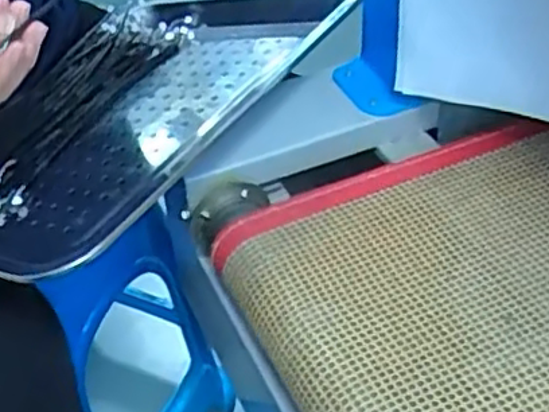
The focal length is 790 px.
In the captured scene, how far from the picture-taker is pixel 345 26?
63.5cm

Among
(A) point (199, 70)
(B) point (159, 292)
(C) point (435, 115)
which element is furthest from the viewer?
(B) point (159, 292)

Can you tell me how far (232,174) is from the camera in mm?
582

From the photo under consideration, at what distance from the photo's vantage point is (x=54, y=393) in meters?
0.575

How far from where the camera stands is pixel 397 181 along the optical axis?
1.910 feet

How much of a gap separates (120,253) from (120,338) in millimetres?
418

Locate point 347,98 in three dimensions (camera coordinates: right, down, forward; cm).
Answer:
(5.8, -8.5, 63.6)

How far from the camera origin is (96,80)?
27.95 inches

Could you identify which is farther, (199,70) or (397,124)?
(199,70)

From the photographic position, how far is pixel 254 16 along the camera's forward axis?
0.730m

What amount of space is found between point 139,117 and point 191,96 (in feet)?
0.152

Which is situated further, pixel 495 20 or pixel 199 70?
pixel 199 70

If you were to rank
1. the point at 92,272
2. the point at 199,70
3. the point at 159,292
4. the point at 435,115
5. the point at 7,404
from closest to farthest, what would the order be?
the point at 7,404 → the point at 435,115 → the point at 199,70 → the point at 92,272 → the point at 159,292

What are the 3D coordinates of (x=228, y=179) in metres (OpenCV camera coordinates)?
(-0.034, -0.019, 0.583)

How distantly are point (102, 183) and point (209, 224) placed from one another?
83 millimetres

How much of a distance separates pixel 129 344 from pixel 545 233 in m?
0.767

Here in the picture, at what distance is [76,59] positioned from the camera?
2.348ft

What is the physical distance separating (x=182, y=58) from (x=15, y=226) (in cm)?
24.2

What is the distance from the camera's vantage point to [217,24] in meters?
0.761

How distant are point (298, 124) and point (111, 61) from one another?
21.7 centimetres

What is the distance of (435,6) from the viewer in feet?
1.902

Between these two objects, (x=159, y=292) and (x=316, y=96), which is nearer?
(x=316, y=96)

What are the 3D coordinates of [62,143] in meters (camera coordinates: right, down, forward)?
(-0.168, -0.050, 0.620)
